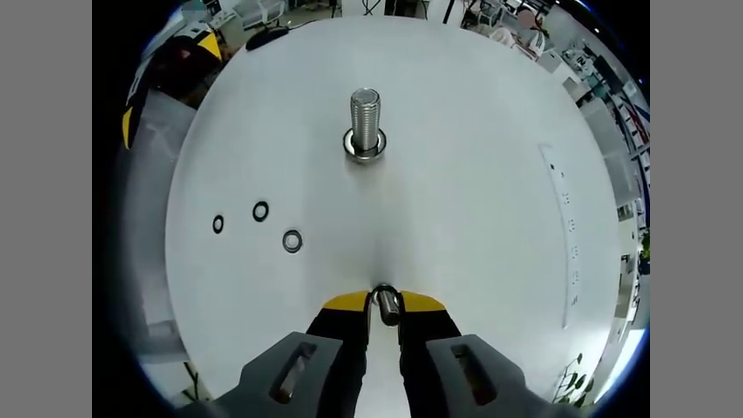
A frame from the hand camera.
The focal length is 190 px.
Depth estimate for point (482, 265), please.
14.0 cm
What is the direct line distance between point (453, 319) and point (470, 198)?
10.9 cm
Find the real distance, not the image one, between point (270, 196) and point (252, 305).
10.1 cm
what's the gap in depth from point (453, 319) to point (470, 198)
2.5 cm
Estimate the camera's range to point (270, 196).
14.4 cm
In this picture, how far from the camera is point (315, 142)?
15.8 cm
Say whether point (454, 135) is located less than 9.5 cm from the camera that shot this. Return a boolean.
False
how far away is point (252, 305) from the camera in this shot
12.1 cm
